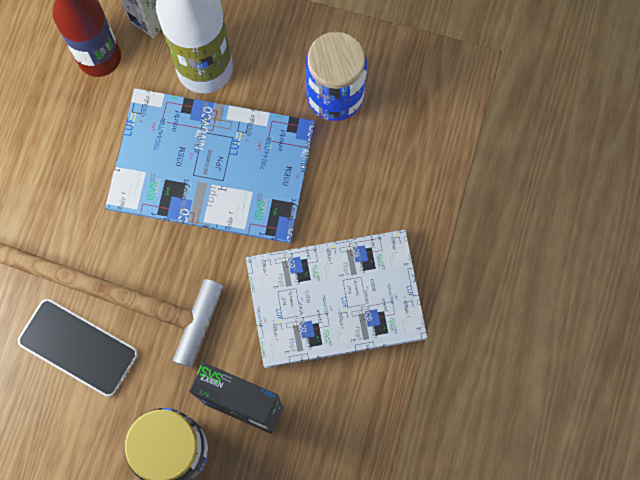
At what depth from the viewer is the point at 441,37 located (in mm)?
1481

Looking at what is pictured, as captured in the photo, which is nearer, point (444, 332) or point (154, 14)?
point (154, 14)

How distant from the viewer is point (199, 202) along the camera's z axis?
1.416 metres

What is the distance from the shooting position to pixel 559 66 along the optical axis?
237.6cm

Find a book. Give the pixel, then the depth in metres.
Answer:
(211,166), 1.427 metres

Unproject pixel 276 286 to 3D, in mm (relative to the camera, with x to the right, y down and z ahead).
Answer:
(-55, 59, 1384)

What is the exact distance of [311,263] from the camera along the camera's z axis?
139.1cm

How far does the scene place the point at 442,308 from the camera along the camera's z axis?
2252mm

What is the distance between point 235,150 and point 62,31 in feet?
0.866

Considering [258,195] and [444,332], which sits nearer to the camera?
[258,195]

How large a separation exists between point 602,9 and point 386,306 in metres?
1.303

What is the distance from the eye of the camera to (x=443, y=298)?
2.256 m

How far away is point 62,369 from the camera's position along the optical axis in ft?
4.489

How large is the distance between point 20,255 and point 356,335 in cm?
43.7

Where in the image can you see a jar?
(166,446)

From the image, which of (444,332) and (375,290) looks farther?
(444,332)

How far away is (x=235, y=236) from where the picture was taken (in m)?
1.416

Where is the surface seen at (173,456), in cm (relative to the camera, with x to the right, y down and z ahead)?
(-16.7, 24.6, 124.5)

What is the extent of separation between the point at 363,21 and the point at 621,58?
107.9 cm
